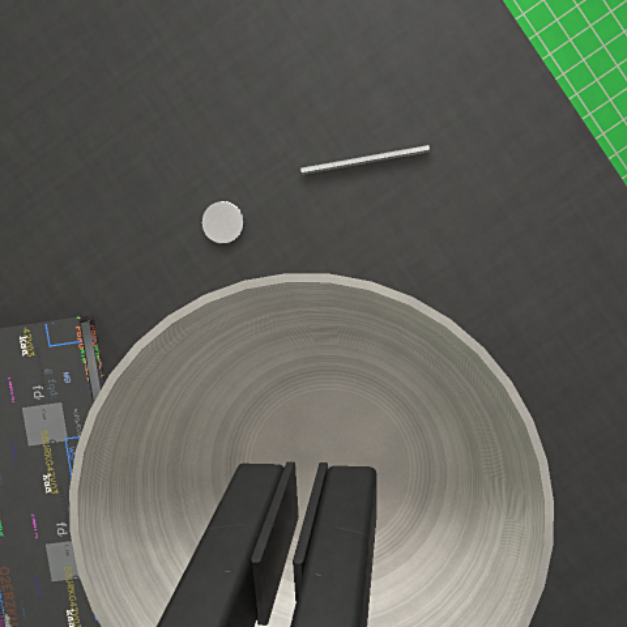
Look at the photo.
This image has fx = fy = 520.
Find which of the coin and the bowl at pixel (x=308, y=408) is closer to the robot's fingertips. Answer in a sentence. I'd say the bowl.
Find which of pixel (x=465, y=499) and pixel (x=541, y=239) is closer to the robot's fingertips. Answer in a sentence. I'd say pixel (x=465, y=499).
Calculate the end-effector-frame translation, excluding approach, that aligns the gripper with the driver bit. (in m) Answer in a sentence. Move the gripper 0.006 m right and 0.077 m up.
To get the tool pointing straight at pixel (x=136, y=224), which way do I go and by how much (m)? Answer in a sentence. That's 0.097 m left and 0.049 m up.
